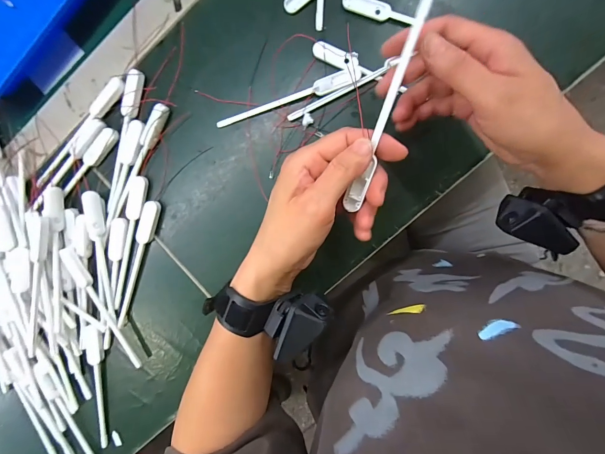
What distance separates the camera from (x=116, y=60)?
31.0 cm

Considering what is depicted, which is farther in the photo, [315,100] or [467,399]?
[315,100]

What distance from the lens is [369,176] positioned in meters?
0.229

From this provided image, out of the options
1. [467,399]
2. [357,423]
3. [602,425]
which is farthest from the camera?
[357,423]

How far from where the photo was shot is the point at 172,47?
30.7cm

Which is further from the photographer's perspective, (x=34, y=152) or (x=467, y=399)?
(x=34, y=152)

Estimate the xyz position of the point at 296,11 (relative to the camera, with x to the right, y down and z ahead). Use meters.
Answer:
(-0.005, -0.204, 0.292)

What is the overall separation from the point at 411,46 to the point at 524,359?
21.0cm

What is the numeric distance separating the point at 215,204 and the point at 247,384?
0.568 feet

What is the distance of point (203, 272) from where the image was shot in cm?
32.6

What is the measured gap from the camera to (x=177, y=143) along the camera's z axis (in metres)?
0.317

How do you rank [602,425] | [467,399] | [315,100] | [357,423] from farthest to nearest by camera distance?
[315,100], [357,423], [467,399], [602,425]

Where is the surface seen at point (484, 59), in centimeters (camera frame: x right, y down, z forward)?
(12.3, -11.3, 20.9)

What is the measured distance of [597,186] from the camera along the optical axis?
0.213 meters

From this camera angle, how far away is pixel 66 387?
0.349 m

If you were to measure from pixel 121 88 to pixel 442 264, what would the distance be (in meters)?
0.391

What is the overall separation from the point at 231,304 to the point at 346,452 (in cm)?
13.1

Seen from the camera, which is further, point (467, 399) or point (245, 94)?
point (245, 94)

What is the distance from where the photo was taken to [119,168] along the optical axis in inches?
12.46

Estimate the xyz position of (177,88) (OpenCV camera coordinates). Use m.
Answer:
(-0.124, -0.138, 0.308)

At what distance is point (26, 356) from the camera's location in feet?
1.103

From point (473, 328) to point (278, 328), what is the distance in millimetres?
150

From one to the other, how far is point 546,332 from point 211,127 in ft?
1.059
